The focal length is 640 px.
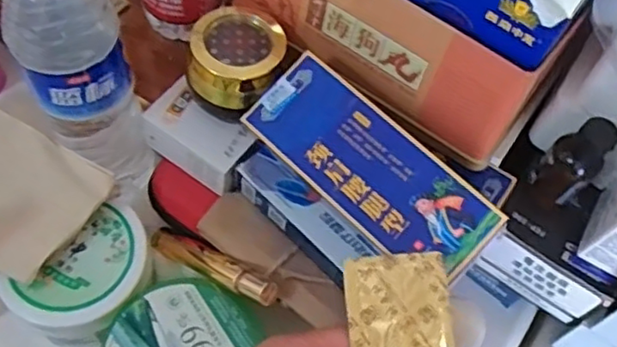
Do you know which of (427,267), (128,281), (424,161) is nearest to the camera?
(427,267)

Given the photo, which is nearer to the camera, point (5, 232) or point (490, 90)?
point (490, 90)

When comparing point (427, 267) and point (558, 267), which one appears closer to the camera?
point (427, 267)

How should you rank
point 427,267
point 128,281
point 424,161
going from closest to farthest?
point 427,267 < point 424,161 < point 128,281

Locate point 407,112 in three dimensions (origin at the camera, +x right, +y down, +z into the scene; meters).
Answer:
(0.063, -0.039, 0.403)

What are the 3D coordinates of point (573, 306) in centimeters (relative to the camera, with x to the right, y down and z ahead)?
(17.2, 8.6, 41.3)

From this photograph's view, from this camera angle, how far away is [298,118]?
0.38 meters

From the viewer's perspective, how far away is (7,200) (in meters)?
0.41

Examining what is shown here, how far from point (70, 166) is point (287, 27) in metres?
0.17

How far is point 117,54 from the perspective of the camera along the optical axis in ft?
1.22

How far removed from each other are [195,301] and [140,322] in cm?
3.5

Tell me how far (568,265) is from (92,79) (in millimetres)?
312

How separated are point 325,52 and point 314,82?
0.139 ft

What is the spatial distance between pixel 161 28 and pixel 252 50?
139 millimetres

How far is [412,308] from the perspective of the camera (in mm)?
313

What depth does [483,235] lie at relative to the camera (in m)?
0.34

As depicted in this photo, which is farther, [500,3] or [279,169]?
[279,169]

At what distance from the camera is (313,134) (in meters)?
0.37

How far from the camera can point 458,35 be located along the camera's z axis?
351mm

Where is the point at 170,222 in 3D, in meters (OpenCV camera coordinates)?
(-0.097, 0.035, 0.449)

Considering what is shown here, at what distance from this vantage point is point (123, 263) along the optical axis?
408mm

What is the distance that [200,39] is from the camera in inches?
15.39

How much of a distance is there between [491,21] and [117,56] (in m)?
0.21
